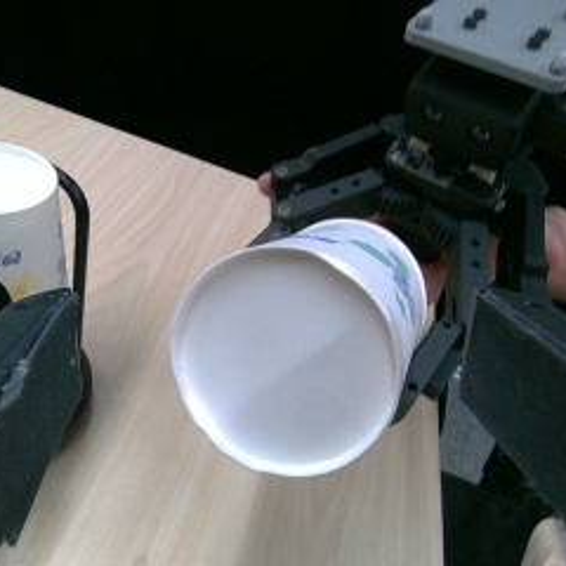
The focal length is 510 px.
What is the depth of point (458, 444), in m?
1.203
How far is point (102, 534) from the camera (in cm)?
24.5
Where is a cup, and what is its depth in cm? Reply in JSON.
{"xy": [300, 343], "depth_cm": 11.1}
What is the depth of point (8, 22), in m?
1.099
